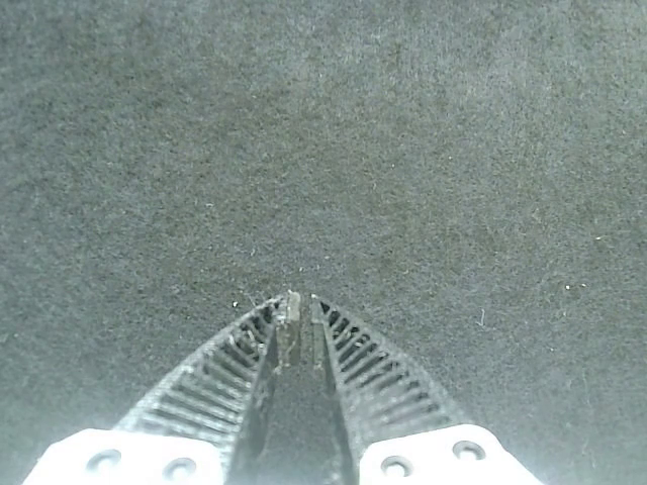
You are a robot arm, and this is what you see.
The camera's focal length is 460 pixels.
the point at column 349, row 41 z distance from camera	0.183 metres
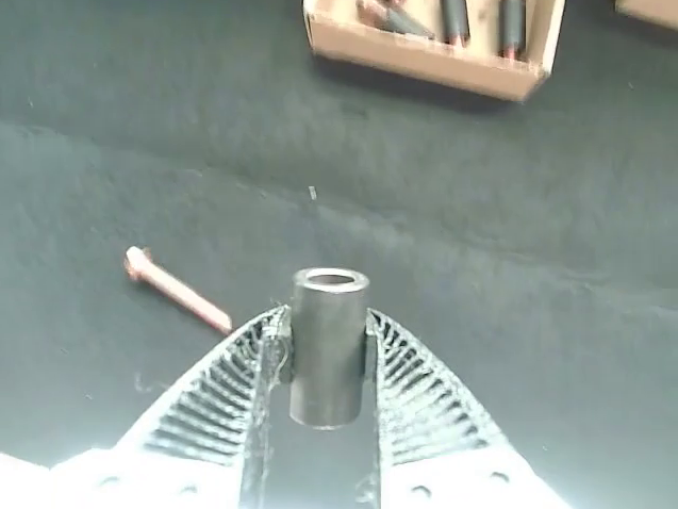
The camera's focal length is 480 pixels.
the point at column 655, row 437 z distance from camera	0.293 metres
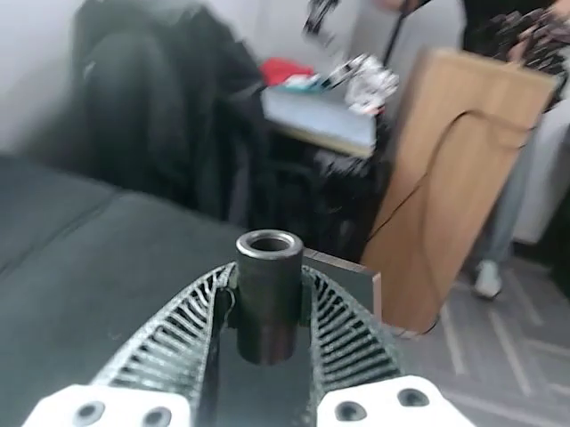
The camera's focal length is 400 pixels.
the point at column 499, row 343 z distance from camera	1.393 metres
